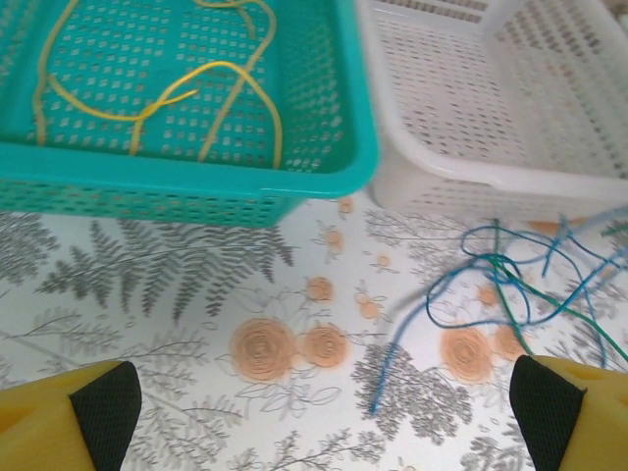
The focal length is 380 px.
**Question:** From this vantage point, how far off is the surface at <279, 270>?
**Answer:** Around 10.6 inches.

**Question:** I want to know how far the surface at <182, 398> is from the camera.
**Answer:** Around 8.5 inches.

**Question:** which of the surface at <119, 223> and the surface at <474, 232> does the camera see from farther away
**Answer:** The surface at <474, 232>.

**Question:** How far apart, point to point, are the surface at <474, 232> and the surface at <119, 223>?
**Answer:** Around 11.0 inches.

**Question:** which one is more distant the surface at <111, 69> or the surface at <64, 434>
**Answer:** The surface at <111, 69>.

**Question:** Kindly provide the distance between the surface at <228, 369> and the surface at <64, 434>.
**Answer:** Around 6.6 inches.

